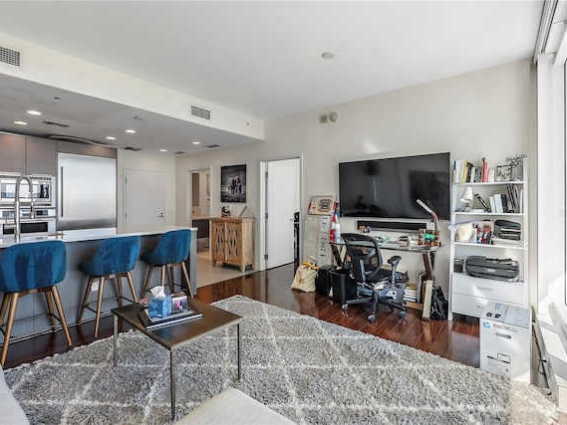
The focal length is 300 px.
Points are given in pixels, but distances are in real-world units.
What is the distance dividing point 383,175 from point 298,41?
203cm

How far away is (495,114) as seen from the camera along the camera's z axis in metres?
3.31

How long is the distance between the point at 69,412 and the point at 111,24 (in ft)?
9.11

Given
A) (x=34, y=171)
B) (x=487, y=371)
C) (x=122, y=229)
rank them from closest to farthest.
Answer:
(x=487, y=371) → (x=122, y=229) → (x=34, y=171)

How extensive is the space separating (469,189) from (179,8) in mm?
3238

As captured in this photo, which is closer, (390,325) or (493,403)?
(493,403)

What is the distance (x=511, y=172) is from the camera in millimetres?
3091

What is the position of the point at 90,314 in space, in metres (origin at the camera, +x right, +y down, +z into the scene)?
(-1.99, 1.05, 3.09)

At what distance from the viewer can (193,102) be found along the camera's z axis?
4.16 m

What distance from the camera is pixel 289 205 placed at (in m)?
6.09

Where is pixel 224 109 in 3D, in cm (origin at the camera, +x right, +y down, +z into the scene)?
(-90, -157, 464)

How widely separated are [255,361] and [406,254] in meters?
2.53

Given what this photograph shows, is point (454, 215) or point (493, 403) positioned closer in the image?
point (493, 403)

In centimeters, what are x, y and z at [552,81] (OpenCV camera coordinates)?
(253, -124, 294)

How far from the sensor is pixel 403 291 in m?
3.63

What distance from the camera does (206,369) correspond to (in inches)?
84.9

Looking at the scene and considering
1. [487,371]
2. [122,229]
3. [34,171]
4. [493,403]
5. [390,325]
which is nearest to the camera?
[493,403]

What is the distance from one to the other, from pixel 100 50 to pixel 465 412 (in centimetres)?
399

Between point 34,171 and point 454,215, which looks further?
point 34,171

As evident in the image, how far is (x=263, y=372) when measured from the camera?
2130 millimetres

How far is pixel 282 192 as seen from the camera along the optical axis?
5904 mm

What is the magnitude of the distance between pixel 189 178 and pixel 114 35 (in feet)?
14.9

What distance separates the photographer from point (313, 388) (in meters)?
1.97
